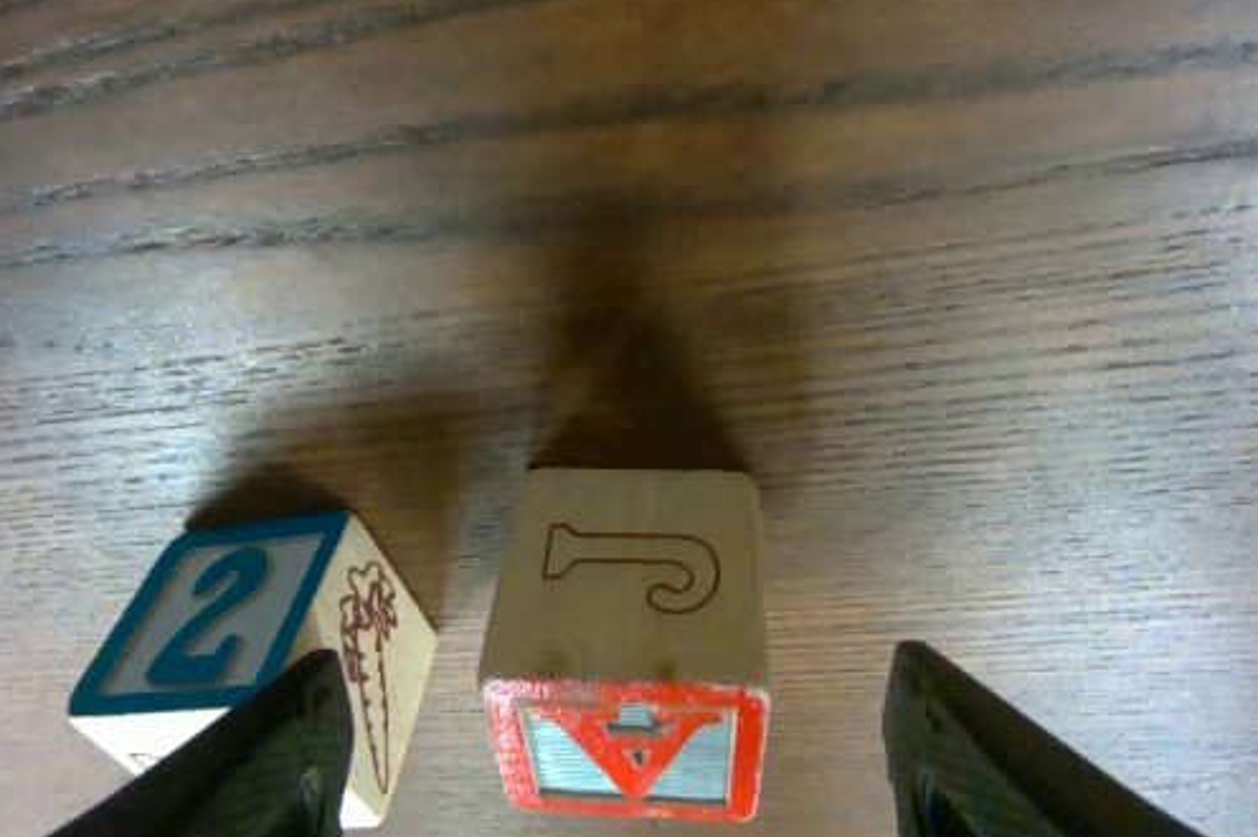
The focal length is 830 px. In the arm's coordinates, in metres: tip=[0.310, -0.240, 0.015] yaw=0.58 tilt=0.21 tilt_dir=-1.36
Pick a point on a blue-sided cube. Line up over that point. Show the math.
Blue-sided cube: at (229, 653)
Spot straight below the gripper: (615, 691)
Error right in the image ≈ -0.045 m
Error up in the image ≈ 0.002 m
Image right, in the arm's axes = (cos(yaw), sin(yaw)) = (cos(0.58), sin(0.58)) = (0.836, 0.548)
Image up, in the arm's axes = (-sin(yaw), cos(yaw)) = (-0.548, 0.836)
Move = error right × image right + error up × image up = -0.045 × (0.836, 0.548) + 0.002 × (-0.548, 0.836) = (-0.039, -0.023) m
Target = tip + move = (0.310, -0.240) + (-0.039, -0.023) = (0.271, -0.263) m
Length of the move = √((-0.039)² + (-0.023)²) = 0.045 m
Lined up to begin with (within 0.02 m)? 0.045 ≥ 0.02, so no
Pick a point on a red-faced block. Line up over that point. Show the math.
Red-faced block: at (627, 579)
Spot straight below the gripper: (615, 691)
Error right in the image ≈ 0.001 m
Error up in the image ≈ 0.014 m
Image right, in the arm's axes = (cos(yaw), sin(yaw)) = (cos(0.58), sin(0.58)) = (0.836, 0.548)
Image up, in the arm's axes = (-sin(yaw), cos(yaw)) = (-0.548, 0.836)
Move = error right × image right + error up × image up = 0.001 × (0.836, 0.548) + 0.014 × (-0.548, 0.836) = (-0.007, 0.012) m
Target = tip + move = (0.310, -0.240) + (-0.007, 0.012) = (0.303, -0.228) m
Length of the move = √((-0.007)² + 0.012²) = 0.014 m
Lined up to begin with (within 0.02 m)? 0.014 < 0.02, so yes
